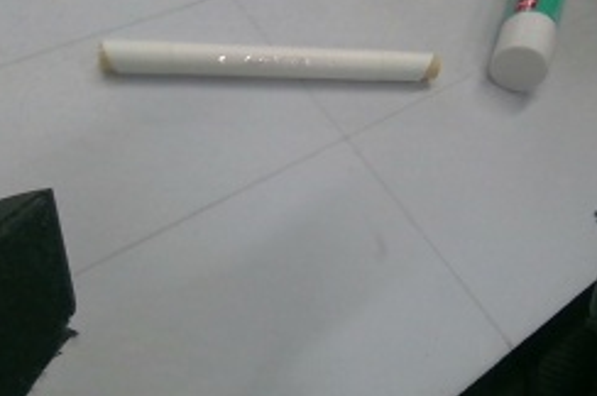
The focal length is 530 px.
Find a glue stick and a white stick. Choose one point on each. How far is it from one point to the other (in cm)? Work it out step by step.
Glue stick: pixel (524, 47), depth ≈ 23.5 cm
White stick: pixel (157, 57), depth ≈ 21.4 cm
Gap across the image ≈ 15.8 cm
Depth gap = 23.5 - 21.4 = 2.1 cm
Distance = sqrt(gap across the image^2 + depth gap^2) = sqrt(15.8^2 + 2.1^2) = 15.9 cm
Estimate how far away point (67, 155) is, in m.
0.196
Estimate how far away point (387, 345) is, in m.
0.190
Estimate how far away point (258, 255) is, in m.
0.195
